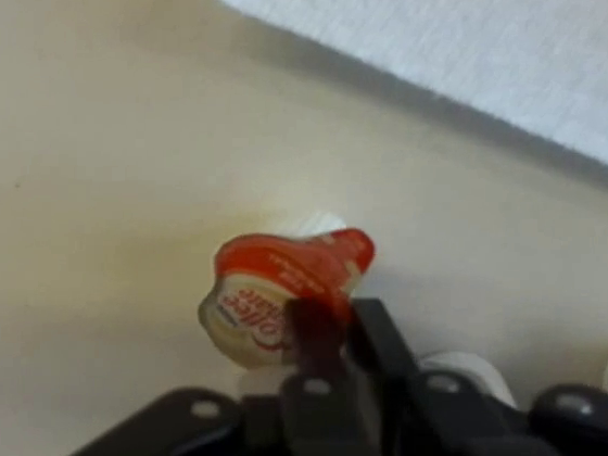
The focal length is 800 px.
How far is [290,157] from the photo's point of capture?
7.54 inches

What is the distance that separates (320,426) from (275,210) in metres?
0.09

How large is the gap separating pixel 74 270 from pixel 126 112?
4.6cm

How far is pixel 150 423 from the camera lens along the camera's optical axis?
0.371 ft

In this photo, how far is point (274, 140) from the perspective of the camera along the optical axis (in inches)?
7.47

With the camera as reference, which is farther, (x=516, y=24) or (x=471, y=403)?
(x=516, y=24)

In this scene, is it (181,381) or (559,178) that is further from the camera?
(181,381)

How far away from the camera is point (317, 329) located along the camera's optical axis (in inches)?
6.02

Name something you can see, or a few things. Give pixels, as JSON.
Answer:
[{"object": "white capsule", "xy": [466, 371]}]

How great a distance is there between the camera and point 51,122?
187mm

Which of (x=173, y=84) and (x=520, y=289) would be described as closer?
(x=173, y=84)

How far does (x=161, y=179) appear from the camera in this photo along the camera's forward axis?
0.634 ft

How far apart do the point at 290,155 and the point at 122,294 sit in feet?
0.19

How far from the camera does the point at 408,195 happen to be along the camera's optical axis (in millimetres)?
196

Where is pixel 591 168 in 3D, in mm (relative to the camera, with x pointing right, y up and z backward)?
(65, 13, -194)

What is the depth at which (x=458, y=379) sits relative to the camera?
13.3cm

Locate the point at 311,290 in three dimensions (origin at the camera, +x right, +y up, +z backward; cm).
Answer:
(0.1, -1.3, -17.1)

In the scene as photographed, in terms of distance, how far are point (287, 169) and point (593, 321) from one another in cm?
8.6
